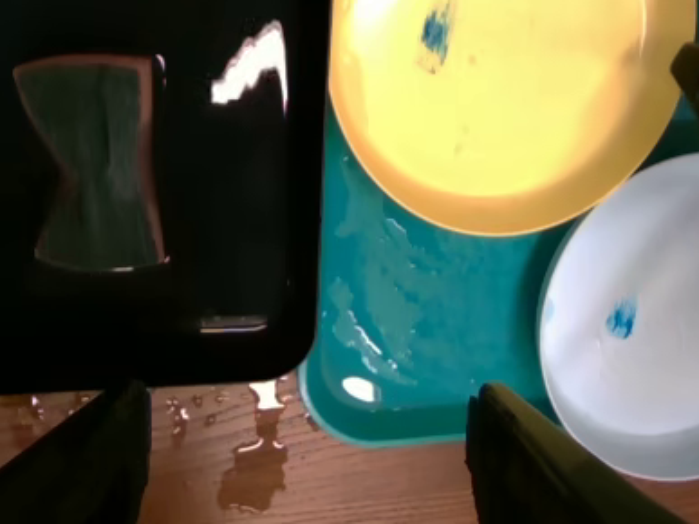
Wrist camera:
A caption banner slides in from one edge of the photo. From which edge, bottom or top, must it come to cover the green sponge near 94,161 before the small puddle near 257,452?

top

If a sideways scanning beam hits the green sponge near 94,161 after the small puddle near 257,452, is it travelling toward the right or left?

left

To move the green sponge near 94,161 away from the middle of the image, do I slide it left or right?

left

